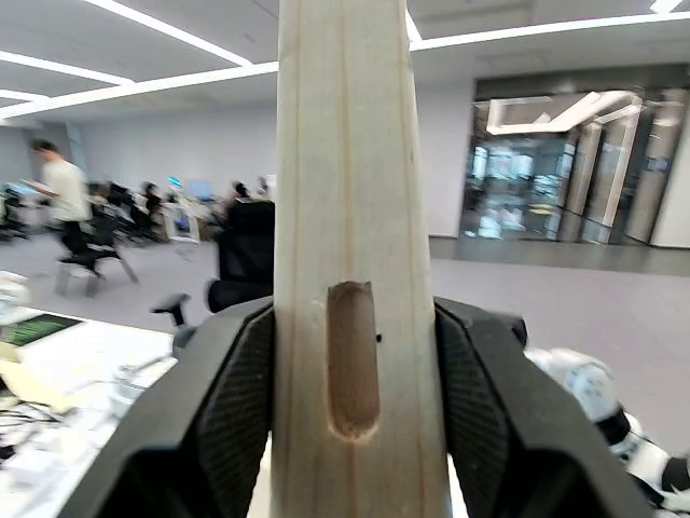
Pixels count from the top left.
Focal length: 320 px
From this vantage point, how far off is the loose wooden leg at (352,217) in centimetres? 8.7 cm.
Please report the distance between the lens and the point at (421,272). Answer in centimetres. 8.2 cm.
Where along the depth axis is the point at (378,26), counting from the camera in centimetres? 10.2 cm.
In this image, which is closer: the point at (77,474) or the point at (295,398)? The point at (295,398).
